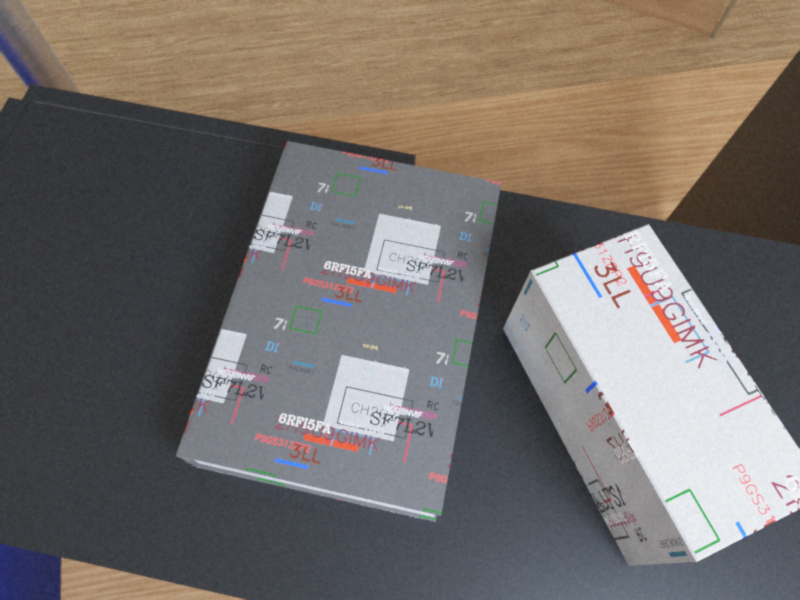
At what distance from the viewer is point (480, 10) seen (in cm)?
188.8

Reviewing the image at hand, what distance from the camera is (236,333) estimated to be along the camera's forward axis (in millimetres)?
320

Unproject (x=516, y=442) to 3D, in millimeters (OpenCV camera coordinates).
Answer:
(60, 74, 333)

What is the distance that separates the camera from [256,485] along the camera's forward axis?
32.1 centimetres

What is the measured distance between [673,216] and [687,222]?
0.237ft

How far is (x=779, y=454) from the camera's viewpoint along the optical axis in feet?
0.85

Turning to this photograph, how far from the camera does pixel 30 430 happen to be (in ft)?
1.08

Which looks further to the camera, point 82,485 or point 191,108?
point 191,108

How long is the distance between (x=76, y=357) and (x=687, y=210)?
2.138ft

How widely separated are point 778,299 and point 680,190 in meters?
0.56

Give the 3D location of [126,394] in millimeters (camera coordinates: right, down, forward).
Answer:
(-144, 50, 338)

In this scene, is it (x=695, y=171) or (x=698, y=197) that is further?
(x=695, y=171)

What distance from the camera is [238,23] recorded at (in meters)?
1.84

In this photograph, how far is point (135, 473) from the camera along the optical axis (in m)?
0.32

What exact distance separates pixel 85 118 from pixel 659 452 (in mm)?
383

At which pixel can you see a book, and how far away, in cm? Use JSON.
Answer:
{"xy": [349, 333], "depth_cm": 32.1}

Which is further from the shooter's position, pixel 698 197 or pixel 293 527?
pixel 698 197

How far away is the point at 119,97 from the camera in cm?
172.9
